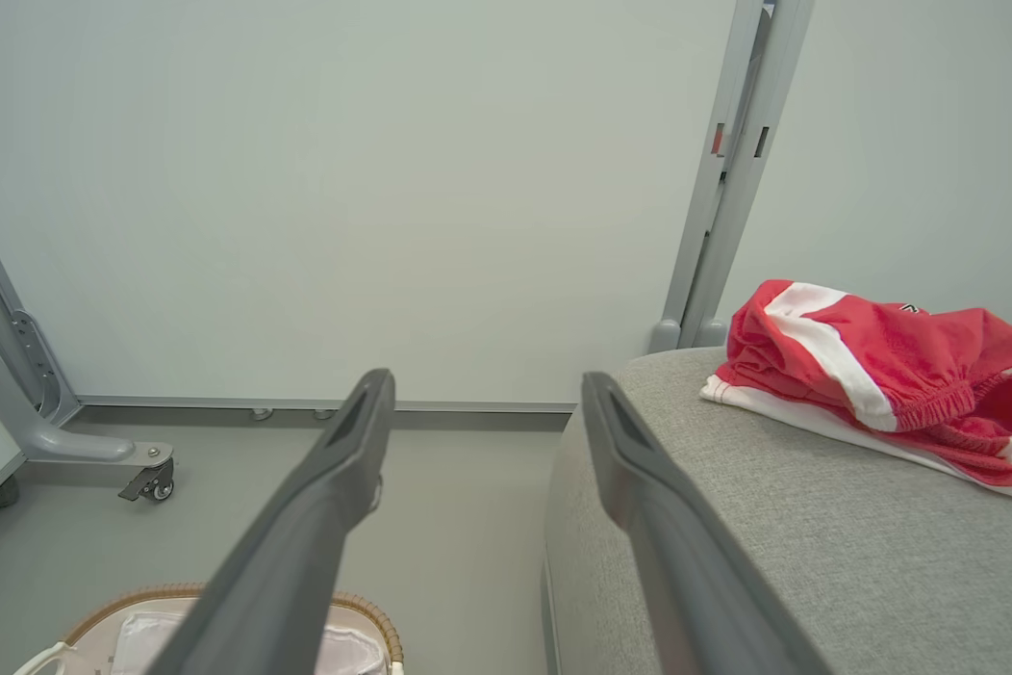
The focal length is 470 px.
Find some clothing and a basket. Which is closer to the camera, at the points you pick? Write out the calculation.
Clothing: at (892, 367), depth ≈ 27.2 cm
Basket: at (84, 651), depth ≈ 39.0 cm
Compare the depths: 27.2 < 39.0
Closer: clothing
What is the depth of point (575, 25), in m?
0.509
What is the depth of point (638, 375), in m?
0.410
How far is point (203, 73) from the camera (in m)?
0.531
